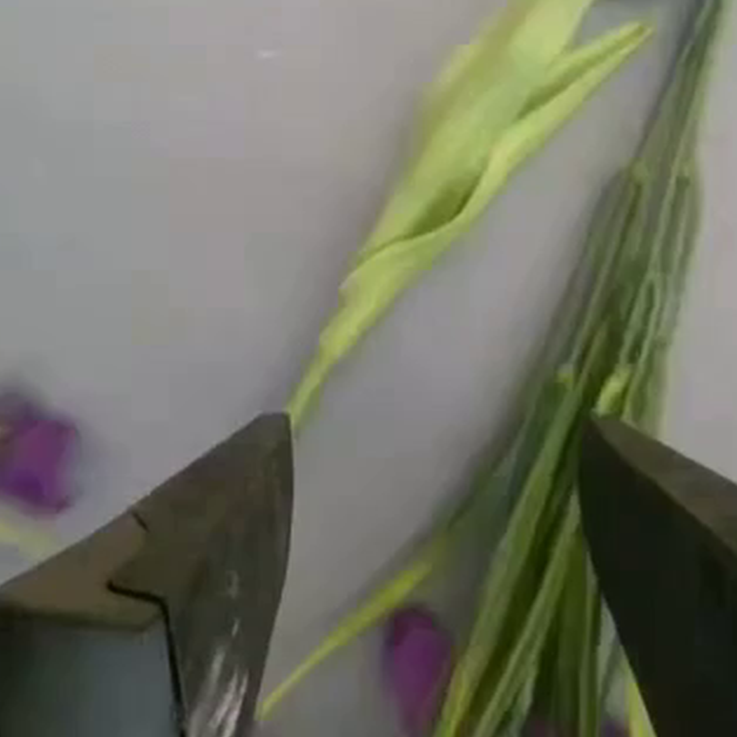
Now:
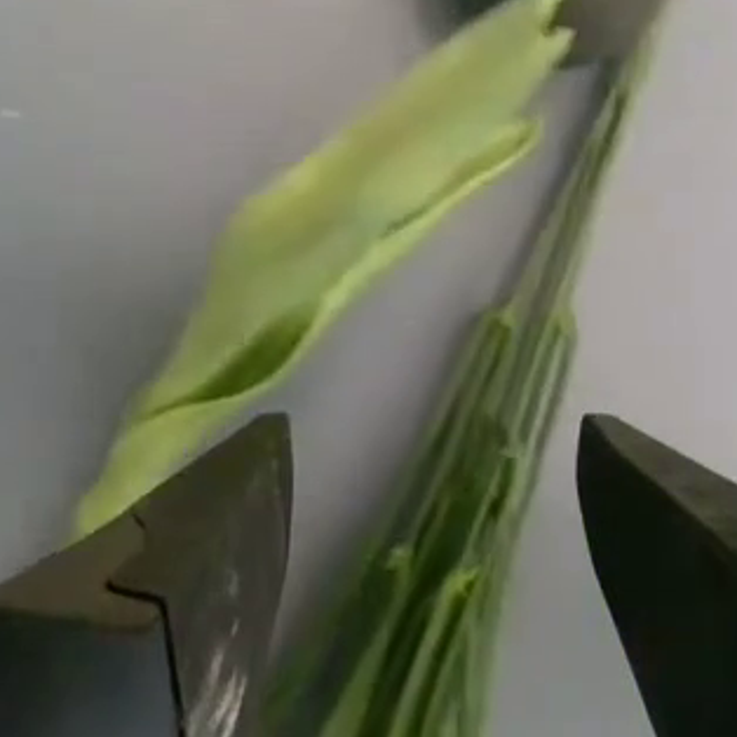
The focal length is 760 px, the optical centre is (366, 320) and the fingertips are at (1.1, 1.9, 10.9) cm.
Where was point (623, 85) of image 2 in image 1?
out of view
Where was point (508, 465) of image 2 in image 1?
[650, 293]
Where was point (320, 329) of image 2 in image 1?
[489, 177]
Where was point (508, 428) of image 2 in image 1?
[648, 263]
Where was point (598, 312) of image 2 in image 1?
[721, 163]
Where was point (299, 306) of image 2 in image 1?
[472, 161]
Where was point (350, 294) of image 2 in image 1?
[508, 162]
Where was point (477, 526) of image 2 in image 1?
[626, 349]
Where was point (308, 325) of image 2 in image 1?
[481, 176]
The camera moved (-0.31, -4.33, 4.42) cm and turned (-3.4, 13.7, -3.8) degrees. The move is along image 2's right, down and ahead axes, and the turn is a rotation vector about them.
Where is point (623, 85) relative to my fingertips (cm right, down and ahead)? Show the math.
In image 1: out of view, so can't triangulate
Estimated depth ≈ 13.9 cm
Right of the camera = (x − centre x) × depth / focal length = (623 − 366) × 13.9 / 760 = 4.7 cm
Down from the camera = (y − centre y) × depth / focal length = (85 − 320) × 13.9 / 760 = -4.3 cm
Offset = (right, down, depth) − fingertips = (4.7, -4.3, 13.9) − (1.1, 1.9, 10.9) = (3.6, -6.2, 3.0) cm
Would closing now pinch that exact spot? no
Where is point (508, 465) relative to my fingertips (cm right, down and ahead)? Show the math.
In image 1: (650, 293)
Lens distortion: small
Without the rotation = (650, 293) rotated by (3.4, -13.7, 3.8) degrees = (460, 262)
Shift in y = 262 − 465 = -203 px
Pixels from centre = 262 − 320 = -58 px
Depth = (focal length × move down − pixels from centre × move ahead) / shift = (760 × (-4.33) − (-58) × 4.42) / (-203) = (-3290.8 − (-256.36)) / (-203) = -3034.44 / (-203) = 14.9 cm
Right of the camera = (x − centre x) × depth / focal length = (508 − 366) × 14.9 / 760 = 2.8 cm
Down from the camera = (y − centre y) × depth / focal length = (465 − 320) × 14.9 / 760 = 2.8 cm
Offset = (right, down, depth) − fingertips = (2.8, 2.8, 14.9) − (1.1, 1.9, 10.9) = (1.7, 0.9, 4.0) cm
Would closing now pinch that exact spot? no
